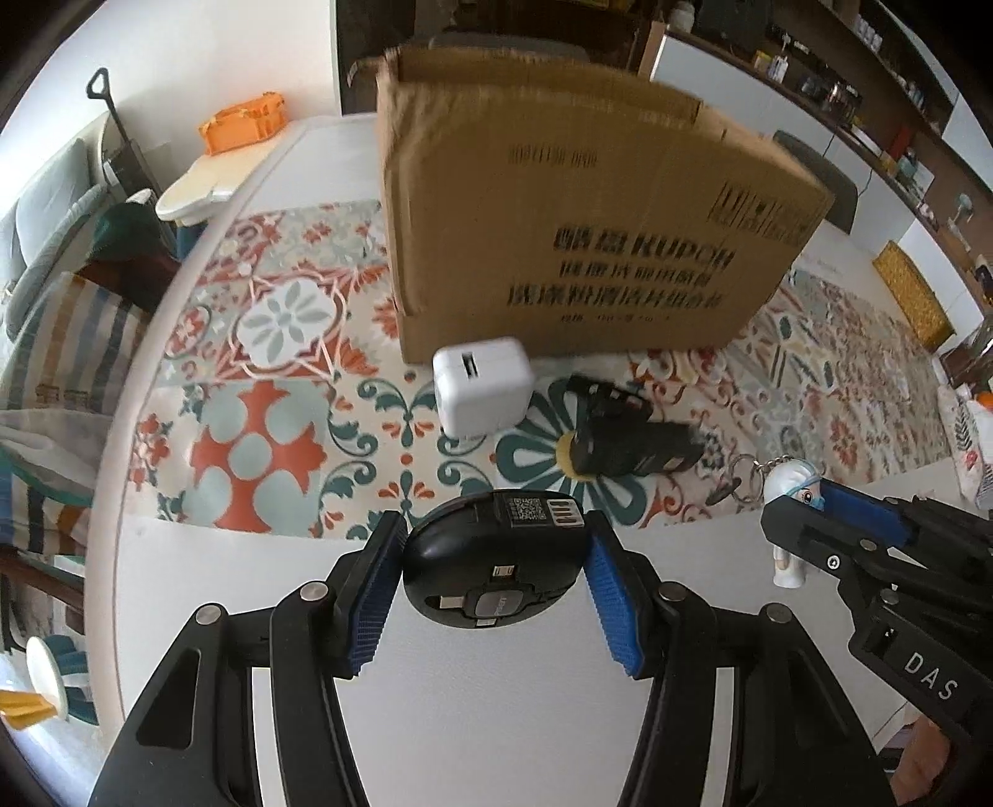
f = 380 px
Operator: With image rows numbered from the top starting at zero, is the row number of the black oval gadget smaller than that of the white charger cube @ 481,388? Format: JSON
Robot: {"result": "no"}
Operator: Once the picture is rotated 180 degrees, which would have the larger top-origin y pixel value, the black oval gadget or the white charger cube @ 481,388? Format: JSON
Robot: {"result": "the white charger cube"}
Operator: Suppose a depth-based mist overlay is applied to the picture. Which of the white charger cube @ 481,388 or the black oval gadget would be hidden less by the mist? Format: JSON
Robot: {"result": "the black oval gadget"}
